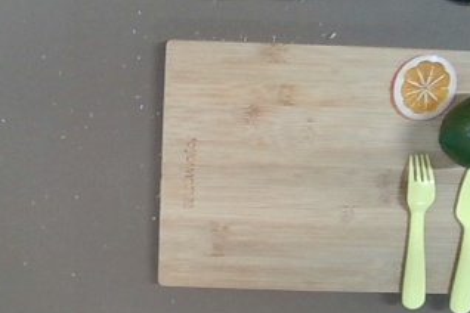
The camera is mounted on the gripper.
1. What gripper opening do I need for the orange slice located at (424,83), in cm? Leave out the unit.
5.5
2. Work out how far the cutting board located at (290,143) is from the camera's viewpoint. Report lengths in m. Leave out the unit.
0.527
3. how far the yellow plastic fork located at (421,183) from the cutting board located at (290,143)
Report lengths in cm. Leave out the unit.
12.7
